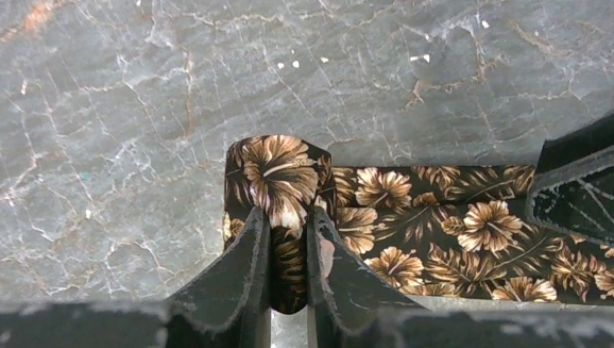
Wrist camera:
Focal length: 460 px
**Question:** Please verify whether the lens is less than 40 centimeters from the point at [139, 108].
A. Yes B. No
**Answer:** A

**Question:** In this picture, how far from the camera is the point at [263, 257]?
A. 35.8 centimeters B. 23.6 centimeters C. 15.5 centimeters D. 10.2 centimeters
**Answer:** D

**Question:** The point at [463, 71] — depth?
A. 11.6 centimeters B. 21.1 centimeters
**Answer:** B

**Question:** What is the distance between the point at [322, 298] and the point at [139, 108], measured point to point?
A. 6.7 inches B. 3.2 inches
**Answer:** A

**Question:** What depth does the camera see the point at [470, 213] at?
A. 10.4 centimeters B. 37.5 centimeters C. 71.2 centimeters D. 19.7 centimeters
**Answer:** D

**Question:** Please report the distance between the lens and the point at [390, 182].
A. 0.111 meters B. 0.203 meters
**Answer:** B

